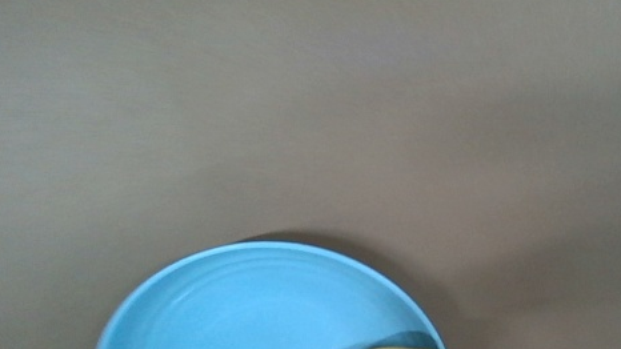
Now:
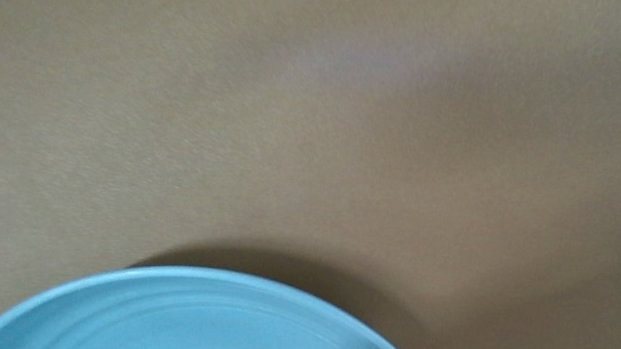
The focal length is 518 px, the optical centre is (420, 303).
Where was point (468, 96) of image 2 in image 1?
[494, 169]
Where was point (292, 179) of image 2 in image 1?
[377, 199]
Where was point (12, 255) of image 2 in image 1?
[180, 216]
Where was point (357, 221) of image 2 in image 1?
[412, 232]
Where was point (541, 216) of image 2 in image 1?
[524, 247]
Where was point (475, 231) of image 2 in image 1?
[482, 250]
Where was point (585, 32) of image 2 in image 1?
[568, 145]
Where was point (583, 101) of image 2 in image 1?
[560, 184]
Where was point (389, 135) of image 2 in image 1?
[442, 183]
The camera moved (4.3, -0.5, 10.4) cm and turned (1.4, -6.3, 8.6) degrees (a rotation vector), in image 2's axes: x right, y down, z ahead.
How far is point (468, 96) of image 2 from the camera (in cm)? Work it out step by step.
In image 1: (494, 169)
Lens distortion: small
Without the rotation = (494, 169) rotated by (-1.4, 6.3, -8.6) degrees = (532, 166)
Disparity in y = 166 − 96 = 70 px
Pixels from centre = 166 − 303 = -137 px
Depth = (focal length × move down − pixels from centre × move ahead) ÷ disparity = (518 × (-0.5) − (-137) × 10.4) ÷ 70 = (-259 − (-1424.8)) ÷ 70 = 1165.8 ÷ 70 = 16.7 cm
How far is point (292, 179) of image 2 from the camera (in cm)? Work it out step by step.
In image 1: (377, 199)
Lens distortion: small
Without the rotation = (377, 199) rotated by (-1.4, 6.3, -8.6) degrees = (420, 216)
Disparity in x = 420 − 292 = 128 px
Pixels from centre = 420 − 420 = 0 px
Depth = (focal length × move right − pixels from centre × move ahead) ÷ disparity = (518 × 4.3 − 0 × 10.4) ÷ 128 = (2227.4 − 0) ÷ 128 = 2227.4 ÷ 128 = 17.4 cm
